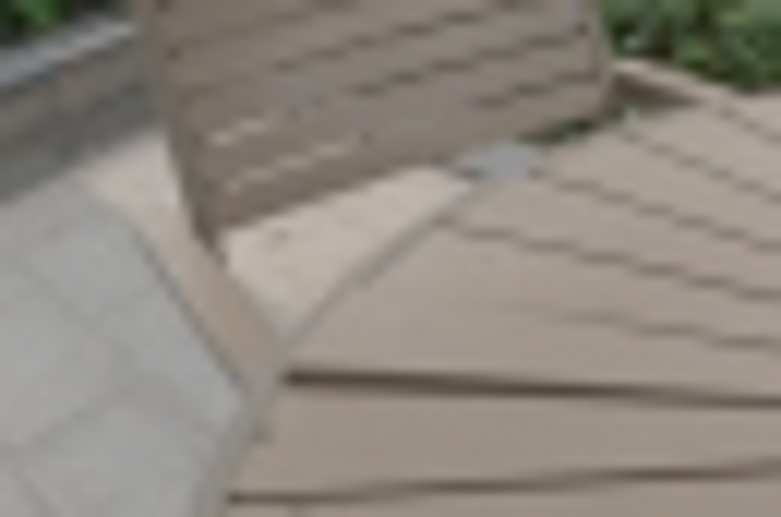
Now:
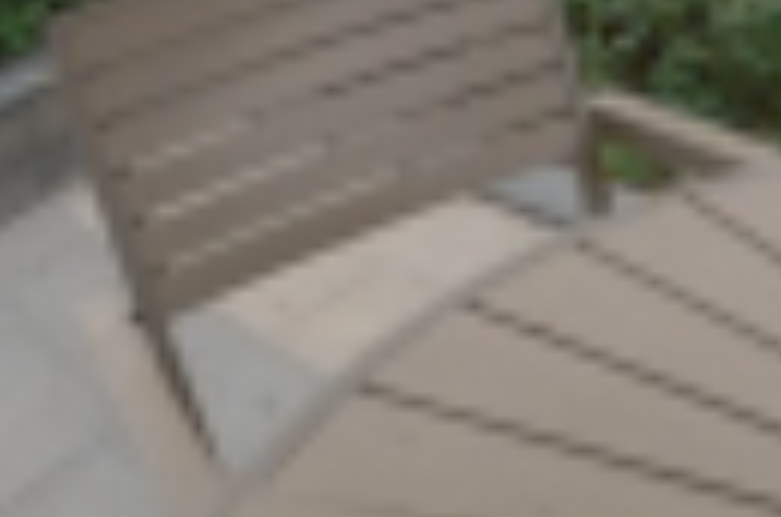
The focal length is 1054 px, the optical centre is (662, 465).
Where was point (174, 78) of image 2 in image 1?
[239, 15]
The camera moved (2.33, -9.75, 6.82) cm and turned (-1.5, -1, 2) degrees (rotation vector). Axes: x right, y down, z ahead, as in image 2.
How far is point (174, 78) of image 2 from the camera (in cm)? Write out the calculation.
Match in image 1: (239, 15)
Lens distortion: too large to triangulate
Depth ≈ 79.6 cm
